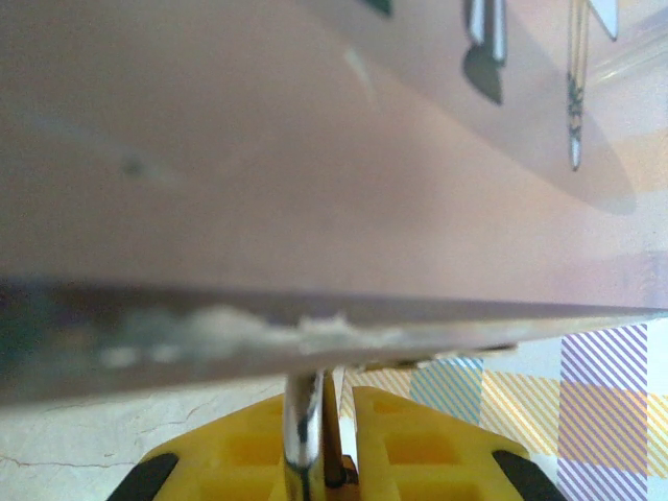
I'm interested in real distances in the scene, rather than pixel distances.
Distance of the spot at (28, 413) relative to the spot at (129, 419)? 4.7 cm
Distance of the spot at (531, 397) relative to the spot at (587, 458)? 8.4 cm
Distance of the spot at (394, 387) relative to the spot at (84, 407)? 44.7 cm
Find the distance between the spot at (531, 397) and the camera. 49.2 cm
